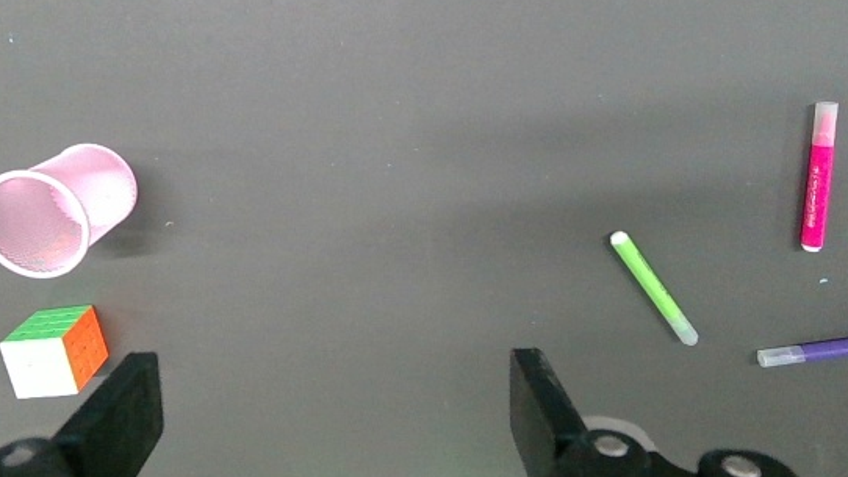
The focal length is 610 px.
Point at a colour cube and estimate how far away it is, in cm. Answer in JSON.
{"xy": [55, 347], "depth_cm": 54.5}
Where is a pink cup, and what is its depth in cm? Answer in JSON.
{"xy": [55, 218], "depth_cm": 53.3}
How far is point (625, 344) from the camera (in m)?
0.571
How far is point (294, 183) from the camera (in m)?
0.548
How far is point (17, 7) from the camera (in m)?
0.518
